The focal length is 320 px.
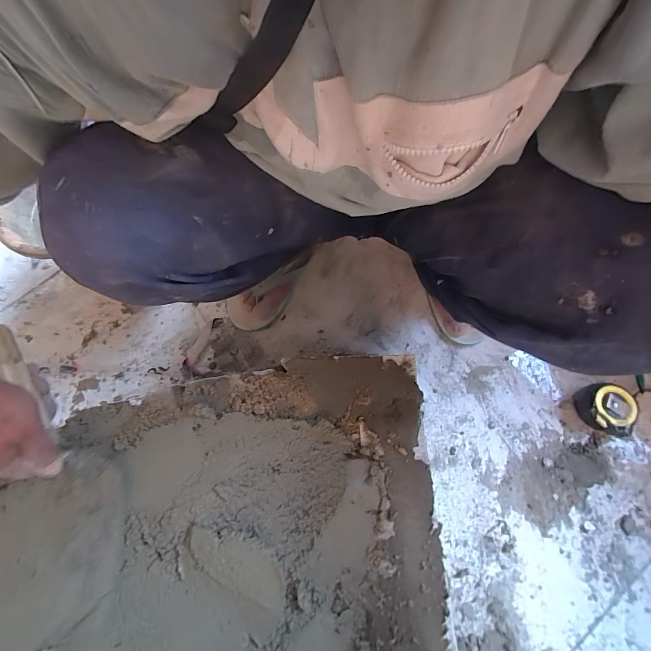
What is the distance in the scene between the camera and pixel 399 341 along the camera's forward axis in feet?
1.89

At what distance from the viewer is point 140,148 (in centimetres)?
24.4

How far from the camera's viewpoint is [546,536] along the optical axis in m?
0.45

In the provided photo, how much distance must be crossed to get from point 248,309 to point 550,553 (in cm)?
58.1

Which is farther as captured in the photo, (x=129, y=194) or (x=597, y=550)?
(x=597, y=550)

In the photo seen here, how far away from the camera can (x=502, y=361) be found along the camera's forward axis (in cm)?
54.8

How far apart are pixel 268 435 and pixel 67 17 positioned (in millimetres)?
354

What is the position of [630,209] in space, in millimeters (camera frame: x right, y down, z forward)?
(188, -72, 201)

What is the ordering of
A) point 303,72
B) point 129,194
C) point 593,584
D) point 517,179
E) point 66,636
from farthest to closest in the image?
1. point 593,584
2. point 66,636
3. point 517,179
4. point 129,194
5. point 303,72

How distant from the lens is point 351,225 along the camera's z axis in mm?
452

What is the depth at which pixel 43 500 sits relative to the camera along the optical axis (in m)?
0.35

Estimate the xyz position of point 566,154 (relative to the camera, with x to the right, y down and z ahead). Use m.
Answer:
(0.157, -0.111, 0.211)

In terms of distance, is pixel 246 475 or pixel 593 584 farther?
pixel 593 584

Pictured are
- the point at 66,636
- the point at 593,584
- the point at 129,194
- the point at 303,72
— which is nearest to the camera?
the point at 303,72

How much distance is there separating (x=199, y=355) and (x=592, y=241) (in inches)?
21.95

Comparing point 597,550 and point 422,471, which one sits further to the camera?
point 597,550

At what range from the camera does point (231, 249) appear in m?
0.29

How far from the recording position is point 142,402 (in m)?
0.40

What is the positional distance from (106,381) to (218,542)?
0.40m

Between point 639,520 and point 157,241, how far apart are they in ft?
2.25

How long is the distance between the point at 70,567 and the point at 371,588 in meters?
0.31

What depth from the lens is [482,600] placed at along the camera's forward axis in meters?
0.43

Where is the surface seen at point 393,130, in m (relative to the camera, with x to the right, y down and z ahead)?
(0.041, -0.118, 0.197)
